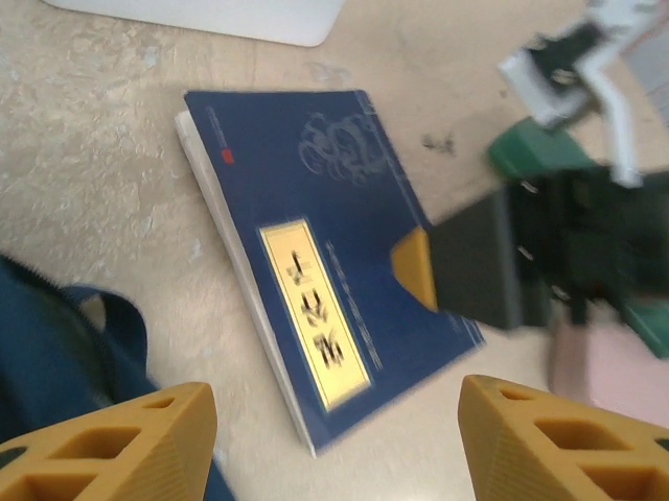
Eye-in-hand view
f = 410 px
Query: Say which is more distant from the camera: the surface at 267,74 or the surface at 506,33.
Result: the surface at 506,33
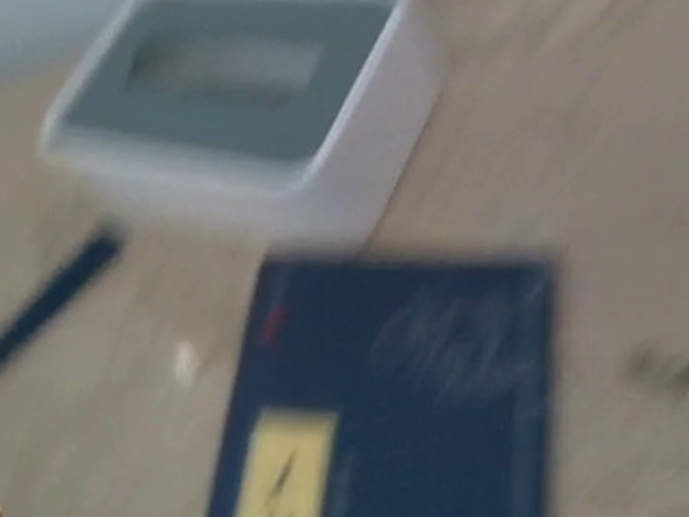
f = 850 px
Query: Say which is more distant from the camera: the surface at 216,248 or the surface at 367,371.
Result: the surface at 216,248
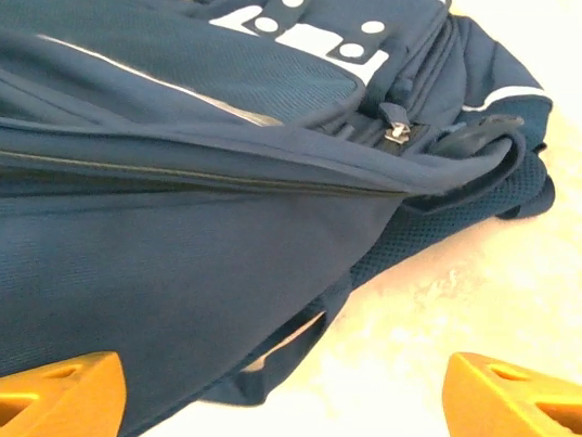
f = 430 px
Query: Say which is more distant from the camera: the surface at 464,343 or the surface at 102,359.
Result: the surface at 464,343
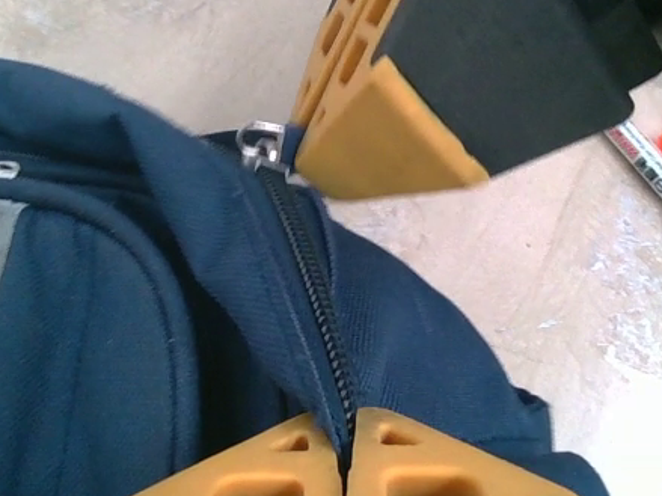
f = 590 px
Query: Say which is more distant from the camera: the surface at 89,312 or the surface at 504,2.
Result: the surface at 89,312
